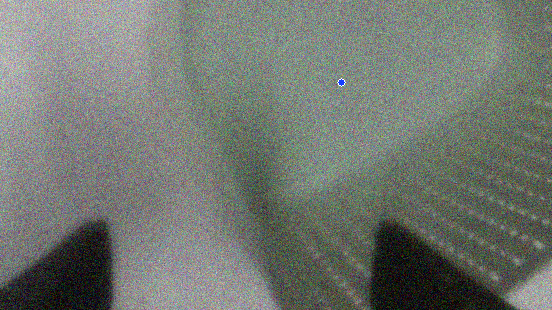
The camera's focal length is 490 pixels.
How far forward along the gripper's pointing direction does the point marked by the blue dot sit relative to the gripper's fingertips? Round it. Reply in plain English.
To be level with the point marked by the blue dot, the gripper must still advance 13 centimetres.

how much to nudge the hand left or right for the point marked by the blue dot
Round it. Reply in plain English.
For the fingers to line up with the point marked by the blue dot, the hand should shift 5 centimetres right.

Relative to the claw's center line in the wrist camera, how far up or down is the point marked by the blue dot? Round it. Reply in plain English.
In the wrist view, the vertical jog that puts the tool tip in line with the point marked by the blue dot is 1 centimetre up.

